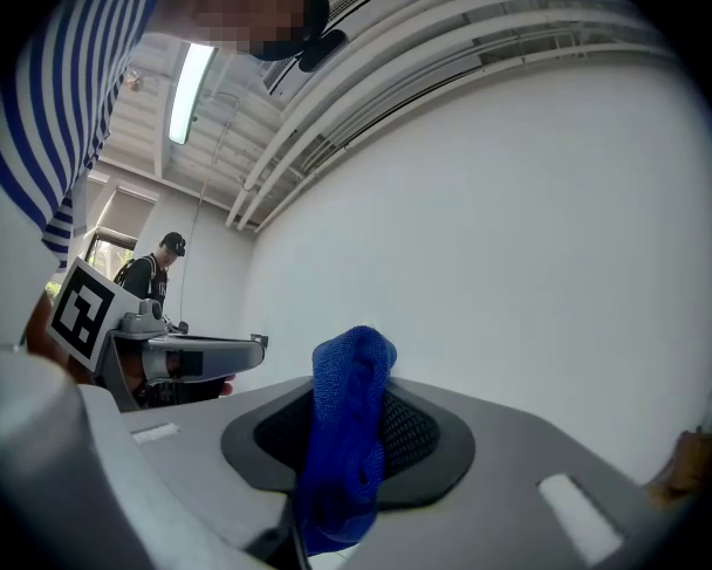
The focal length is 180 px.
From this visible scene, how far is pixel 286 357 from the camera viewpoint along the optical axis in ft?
3.846

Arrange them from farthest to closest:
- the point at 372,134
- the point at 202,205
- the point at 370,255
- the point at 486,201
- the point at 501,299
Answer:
1. the point at 202,205
2. the point at 372,134
3. the point at 370,255
4. the point at 486,201
5. the point at 501,299

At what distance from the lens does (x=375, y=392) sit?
0.284 ft

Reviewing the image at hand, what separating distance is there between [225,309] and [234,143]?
206.4 cm

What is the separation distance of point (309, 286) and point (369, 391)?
1.124 meters

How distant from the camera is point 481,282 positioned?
0.510 metres

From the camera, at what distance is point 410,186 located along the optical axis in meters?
0.797

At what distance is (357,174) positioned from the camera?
1120 millimetres

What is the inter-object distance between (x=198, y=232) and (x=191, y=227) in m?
0.121

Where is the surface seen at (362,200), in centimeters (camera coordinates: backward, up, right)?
(-101.6, 51.3, 4.1)

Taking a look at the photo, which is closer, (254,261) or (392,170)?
(392,170)

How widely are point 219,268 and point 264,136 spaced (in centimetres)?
179.7

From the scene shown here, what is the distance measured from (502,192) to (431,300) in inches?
19.28

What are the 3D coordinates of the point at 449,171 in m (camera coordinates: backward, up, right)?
(-0.669, 0.511, 0.422)

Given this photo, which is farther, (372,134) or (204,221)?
(204,221)

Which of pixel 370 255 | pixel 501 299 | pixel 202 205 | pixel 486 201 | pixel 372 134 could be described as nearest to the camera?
pixel 501 299

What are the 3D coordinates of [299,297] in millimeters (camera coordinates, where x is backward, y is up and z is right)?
(-1223, -92, -405)

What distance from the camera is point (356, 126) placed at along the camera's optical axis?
1.234 meters

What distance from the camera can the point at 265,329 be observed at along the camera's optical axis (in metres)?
1.518

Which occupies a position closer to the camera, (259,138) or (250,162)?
(259,138)

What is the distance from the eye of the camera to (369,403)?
0.279ft

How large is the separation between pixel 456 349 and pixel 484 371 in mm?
112

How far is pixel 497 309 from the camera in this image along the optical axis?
0.461 meters
